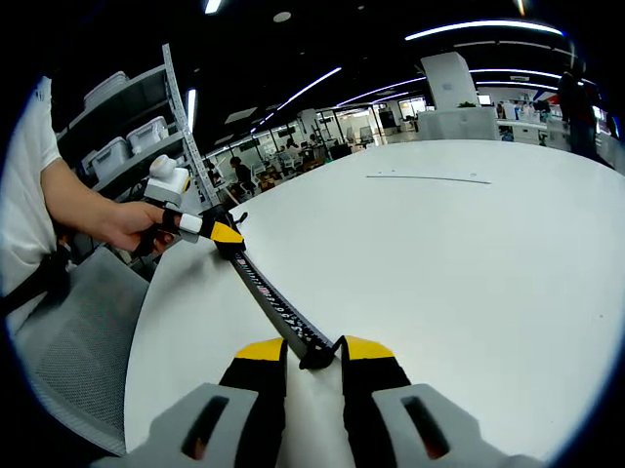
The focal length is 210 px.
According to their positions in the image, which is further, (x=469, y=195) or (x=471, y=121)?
(x=471, y=121)

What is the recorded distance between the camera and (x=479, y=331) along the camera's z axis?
8.9 centimetres

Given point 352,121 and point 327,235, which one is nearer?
point 327,235

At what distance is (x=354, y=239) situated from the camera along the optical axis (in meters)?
0.240

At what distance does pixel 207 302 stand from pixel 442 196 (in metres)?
0.354

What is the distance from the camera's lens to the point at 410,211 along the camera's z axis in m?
0.254

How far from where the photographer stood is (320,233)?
0.285 meters

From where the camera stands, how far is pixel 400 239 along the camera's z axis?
8.15 inches

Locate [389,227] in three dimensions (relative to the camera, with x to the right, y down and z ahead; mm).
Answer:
(87, -16, 237)

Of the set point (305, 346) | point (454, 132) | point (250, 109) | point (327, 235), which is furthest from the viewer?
point (250, 109)

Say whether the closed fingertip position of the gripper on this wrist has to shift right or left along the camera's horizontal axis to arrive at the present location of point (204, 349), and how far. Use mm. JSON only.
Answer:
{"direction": "left", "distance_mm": 108}

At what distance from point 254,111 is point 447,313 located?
5.875 m

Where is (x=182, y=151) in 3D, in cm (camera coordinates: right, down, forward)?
(-105.6, -70.3, 126.5)

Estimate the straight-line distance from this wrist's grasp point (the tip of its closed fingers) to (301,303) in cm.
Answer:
5.2

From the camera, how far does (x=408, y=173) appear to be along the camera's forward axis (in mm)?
405

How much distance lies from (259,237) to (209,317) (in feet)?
0.601

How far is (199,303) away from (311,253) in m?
0.158

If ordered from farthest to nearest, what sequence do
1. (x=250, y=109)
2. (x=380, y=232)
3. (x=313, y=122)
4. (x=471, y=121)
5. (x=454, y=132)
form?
(x=313, y=122), (x=250, y=109), (x=454, y=132), (x=471, y=121), (x=380, y=232)

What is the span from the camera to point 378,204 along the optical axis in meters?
0.309

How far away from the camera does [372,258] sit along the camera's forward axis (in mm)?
196

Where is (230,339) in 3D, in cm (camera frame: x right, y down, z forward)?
(-7.6, 8.9, 15.8)

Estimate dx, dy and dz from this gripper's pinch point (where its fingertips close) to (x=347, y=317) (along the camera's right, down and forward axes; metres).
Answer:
(0.019, -0.005, 0.020)

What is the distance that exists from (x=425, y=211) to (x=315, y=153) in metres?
5.152

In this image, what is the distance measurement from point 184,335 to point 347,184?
432 mm

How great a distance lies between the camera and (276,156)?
519.7 cm

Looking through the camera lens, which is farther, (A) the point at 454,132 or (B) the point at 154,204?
(A) the point at 454,132

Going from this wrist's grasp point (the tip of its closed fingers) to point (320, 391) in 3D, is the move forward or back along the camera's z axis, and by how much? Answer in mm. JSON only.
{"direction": "back", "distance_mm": 27}
